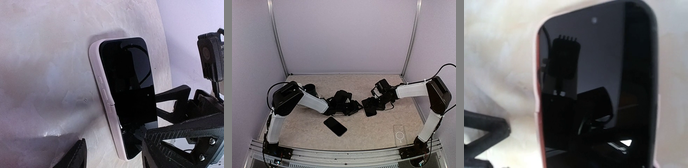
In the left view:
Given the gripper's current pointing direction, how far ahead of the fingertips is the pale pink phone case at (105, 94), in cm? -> 3.6 cm
